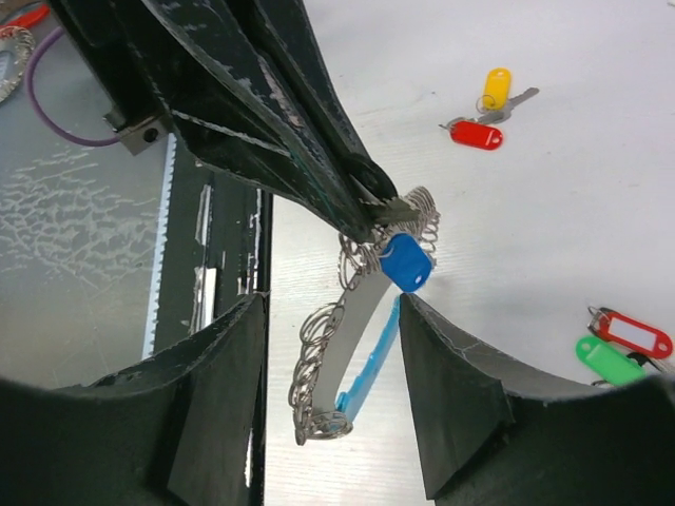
**Give the depth of the spot at pixel (38, 190) relative to the camera.
Options: 54.2 centimetres | 110.6 centimetres**
54.2 centimetres

**How much further from the camera does the spot at pixel (338, 264) appear to be than the spot at pixel (374, 202)?
Options: 14.6 centimetres | 26.1 centimetres**
26.1 centimetres

**I'm checking: the spot at pixel (247, 210) further than 30 centimetres from the camera?
Options: No | Yes**
Yes

**Please compute the straight-line distance between the spot at pixel (374, 202) and the spot at pixel (247, 210).
Options: 62.4 centimetres | 32.6 centimetres**
32.6 centimetres

